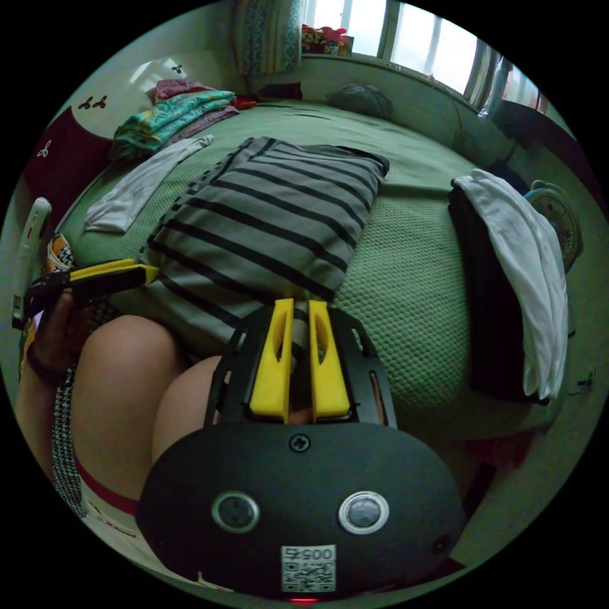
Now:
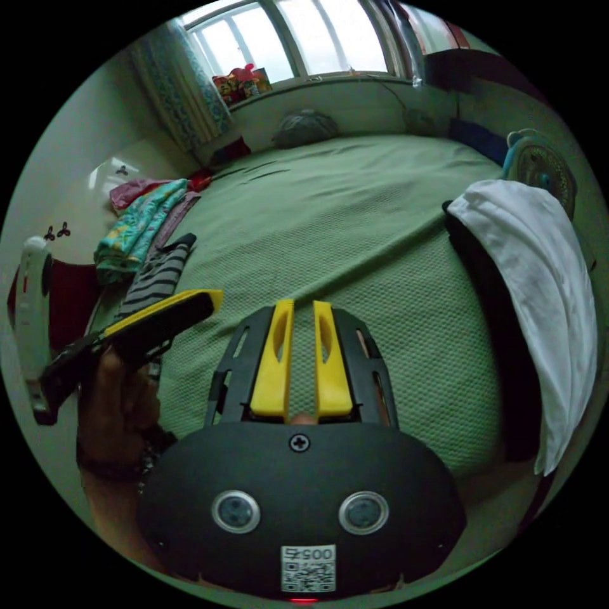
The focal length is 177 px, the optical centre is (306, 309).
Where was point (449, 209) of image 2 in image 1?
[455, 180]
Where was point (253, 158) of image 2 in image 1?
[302, 103]
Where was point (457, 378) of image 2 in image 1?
[429, 290]
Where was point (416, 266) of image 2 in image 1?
[414, 207]
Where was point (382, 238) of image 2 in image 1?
[393, 181]
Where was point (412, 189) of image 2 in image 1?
[431, 172]
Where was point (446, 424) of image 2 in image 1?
[414, 325]
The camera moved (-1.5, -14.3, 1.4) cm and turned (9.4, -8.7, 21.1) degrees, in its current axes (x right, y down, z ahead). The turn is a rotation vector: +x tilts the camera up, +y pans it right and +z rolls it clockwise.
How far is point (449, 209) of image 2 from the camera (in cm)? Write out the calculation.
Same point in image 1: (455, 180)
Lens distortion: too large to triangulate
Depth by eye ≈ 20.5 cm
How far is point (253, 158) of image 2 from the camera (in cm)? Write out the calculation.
Same point in image 1: (302, 103)
Lens distortion: too large to triangulate
Depth by eye ≈ 96.3 cm
